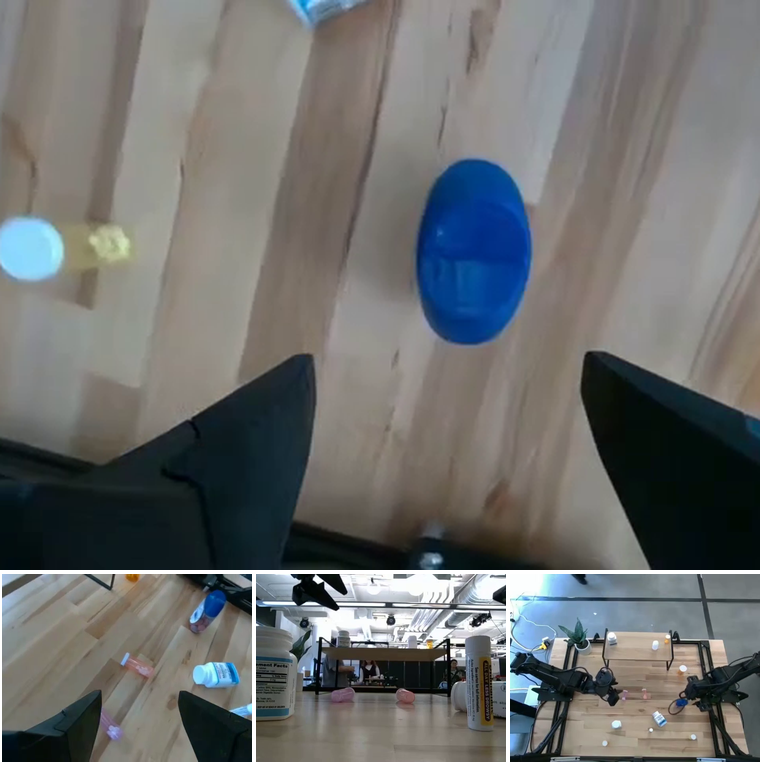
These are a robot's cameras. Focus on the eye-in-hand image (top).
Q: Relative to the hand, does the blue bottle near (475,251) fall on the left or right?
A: right
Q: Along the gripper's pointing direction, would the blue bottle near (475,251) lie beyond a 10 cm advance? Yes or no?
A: no
